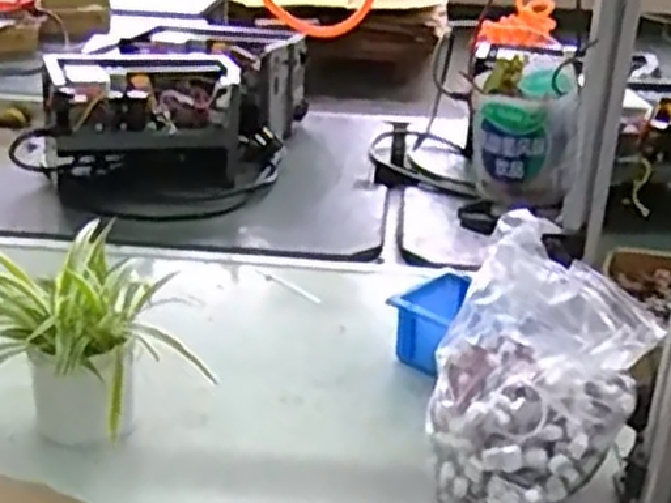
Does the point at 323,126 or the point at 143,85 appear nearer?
the point at 143,85

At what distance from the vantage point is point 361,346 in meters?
1.038

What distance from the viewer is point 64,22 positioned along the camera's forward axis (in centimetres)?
215.6

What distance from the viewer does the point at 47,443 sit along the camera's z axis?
874mm

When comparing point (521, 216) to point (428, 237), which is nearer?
point (521, 216)

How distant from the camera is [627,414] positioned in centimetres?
74.2

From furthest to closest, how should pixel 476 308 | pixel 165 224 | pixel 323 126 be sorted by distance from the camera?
1. pixel 323 126
2. pixel 165 224
3. pixel 476 308

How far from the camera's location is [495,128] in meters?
0.559

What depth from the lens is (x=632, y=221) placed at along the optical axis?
51.49 inches

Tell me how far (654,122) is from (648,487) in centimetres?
70.7

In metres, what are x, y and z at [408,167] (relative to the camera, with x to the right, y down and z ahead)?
(0.116, -0.133, 1.535)

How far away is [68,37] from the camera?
6.964ft

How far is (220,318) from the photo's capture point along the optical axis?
1.083 meters

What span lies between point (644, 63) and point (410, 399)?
849 millimetres

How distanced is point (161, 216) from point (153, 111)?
187 millimetres

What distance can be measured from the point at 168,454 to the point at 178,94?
2.273 ft

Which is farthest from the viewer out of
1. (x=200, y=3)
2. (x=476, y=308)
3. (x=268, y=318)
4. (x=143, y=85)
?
(x=200, y=3)

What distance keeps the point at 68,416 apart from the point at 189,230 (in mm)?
445

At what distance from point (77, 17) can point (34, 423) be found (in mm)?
1523

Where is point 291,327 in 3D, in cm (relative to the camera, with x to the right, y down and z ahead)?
(-5.0, 8.5, 107.4)

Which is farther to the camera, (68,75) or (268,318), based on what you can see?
(68,75)

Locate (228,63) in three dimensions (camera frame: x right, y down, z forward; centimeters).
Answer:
(-16.0, -28.0, 142.8)

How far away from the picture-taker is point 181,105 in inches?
55.30
